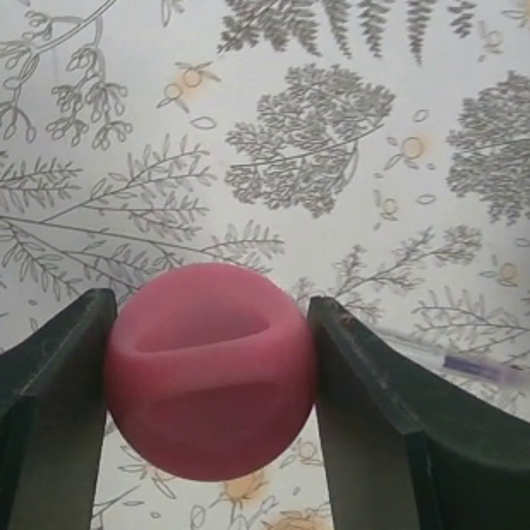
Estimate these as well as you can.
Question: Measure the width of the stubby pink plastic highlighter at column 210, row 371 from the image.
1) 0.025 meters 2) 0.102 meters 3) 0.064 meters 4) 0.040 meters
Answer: 4) 0.040 meters

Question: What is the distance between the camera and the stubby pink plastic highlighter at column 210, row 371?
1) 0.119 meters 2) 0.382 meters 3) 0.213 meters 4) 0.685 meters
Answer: 1) 0.119 meters

